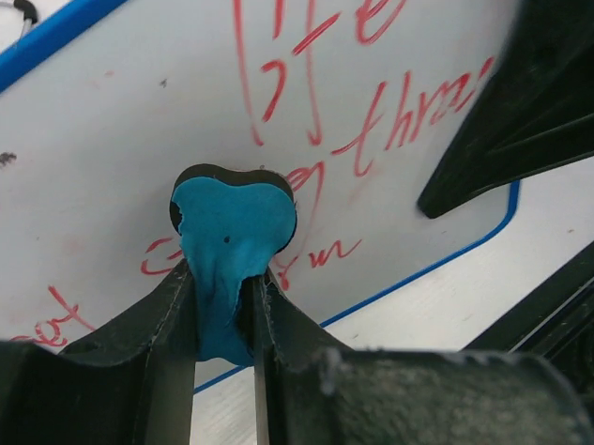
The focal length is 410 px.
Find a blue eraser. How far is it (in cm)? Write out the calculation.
Location: (232, 224)
Endpoints: (209, 358), (240, 171)
Apparent size = sqrt((240 - 209)^2 + (358 - 171)^2) = 190 px
Physical size ≈ 5.9 cm
Depth = focal length * physical size / apparent size = 410 * 5.9 / 190 = 12.7 cm
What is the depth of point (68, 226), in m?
0.134
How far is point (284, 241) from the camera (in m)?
0.123
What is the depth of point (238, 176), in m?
0.122
